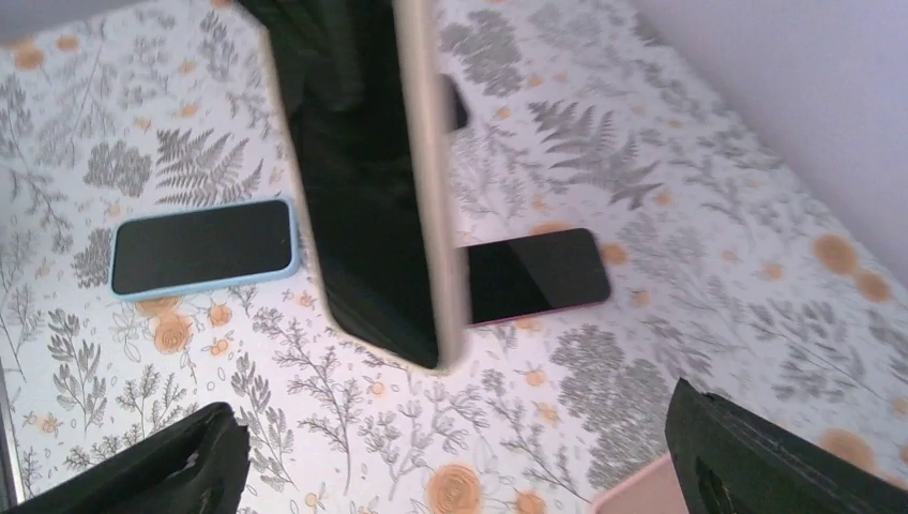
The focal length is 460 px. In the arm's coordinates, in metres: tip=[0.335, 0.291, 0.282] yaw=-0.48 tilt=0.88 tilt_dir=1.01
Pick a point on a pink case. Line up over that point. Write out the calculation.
Pink case: pixel (648, 493)
Spot straight below the gripper: (435, 461)
Gap right in the picture ≈ 0.156 m
Gap up in the picture ≈ -0.021 m
Picture right, in the arm's axes = (cos(yaw), sin(yaw)) = (cos(-0.48), sin(-0.48)) = (0.887, -0.462)
Picture up, in the arm's axes = (-sin(yaw), cos(yaw)) = (0.462, 0.887)
Move = gap right * picture right + gap up * picture up = 0.156 * (0.887, -0.462) + (-0.021) * (0.462, 0.887) = (0.129, -0.091) m
Target = tip + move = (0.335, 0.291) + (0.129, -0.091) = (0.464, 0.200) m
Length of the move = sqrt(0.129^2 + (-0.091)^2) = 0.158 m
Lined up to begin with (within 0.02 m)? 0.158 >= 0.02, so no
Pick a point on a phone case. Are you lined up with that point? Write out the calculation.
Phone case: pixel (212, 284)
Spot straight below the gripper: (435, 461)
Gap right in the picture ≈ -0.188 m
Gap up in the picture ≈ 0.132 m
Picture right, in the arm's axes = (cos(yaw), sin(yaw)) = (cos(-0.48), sin(-0.48)) = (0.887, -0.462)
Picture up, in the arm's axes = (-sin(yaw), cos(yaw)) = (0.462, 0.887)
Move = gap right * picture right + gap up * picture up = -0.188 * (0.887, -0.462) + 0.132 * (0.462, 0.887) = (-0.106, 0.204) m
Target = tip + move = (0.335, 0.291) + (-0.106, 0.204) = (0.229, 0.495) m
Length of the move = sqrt((-0.106)^2 + 0.204^2) = 0.230 m
Lined up (within 0.02 m)? 0.230 >= 0.02, so no
